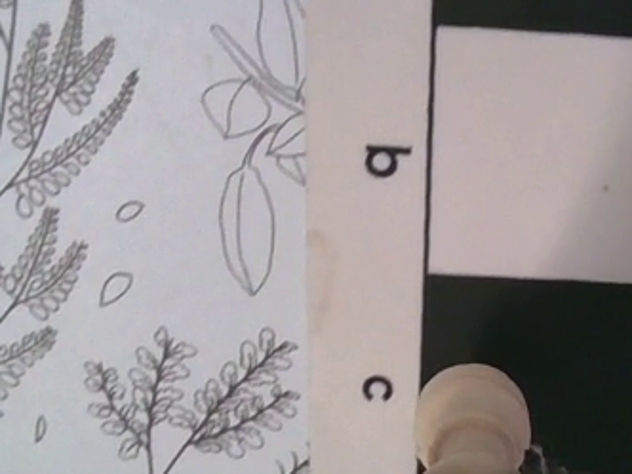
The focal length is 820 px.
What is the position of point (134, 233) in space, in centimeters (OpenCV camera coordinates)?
(-2.7, -0.1, 13.3)

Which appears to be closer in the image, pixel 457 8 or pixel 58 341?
pixel 457 8

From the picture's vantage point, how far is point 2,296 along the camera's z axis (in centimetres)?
14.0

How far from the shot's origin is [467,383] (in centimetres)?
11.0

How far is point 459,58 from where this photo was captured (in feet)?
0.381

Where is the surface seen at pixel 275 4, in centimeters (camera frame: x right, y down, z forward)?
(-0.5, -3.3, 12.0)

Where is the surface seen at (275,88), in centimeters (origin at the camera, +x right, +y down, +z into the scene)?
(-0.5, -2.2, 12.3)

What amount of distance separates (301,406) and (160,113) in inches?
2.04

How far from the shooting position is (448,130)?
0.120 meters

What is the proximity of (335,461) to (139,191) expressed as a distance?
54 millimetres

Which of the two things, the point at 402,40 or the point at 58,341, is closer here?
the point at 402,40

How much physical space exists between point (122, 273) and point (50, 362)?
0.067 feet

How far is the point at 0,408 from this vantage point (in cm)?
14.6

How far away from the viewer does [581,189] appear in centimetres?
11.9

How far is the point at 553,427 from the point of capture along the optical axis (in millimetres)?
131

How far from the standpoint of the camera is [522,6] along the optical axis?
0.369ft

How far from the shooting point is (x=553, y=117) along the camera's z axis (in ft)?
0.382

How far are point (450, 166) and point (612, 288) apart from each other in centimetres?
3.2

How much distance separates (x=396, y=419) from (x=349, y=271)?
2.7 centimetres

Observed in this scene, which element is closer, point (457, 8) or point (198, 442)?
point (457, 8)

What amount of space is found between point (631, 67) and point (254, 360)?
7.5 centimetres
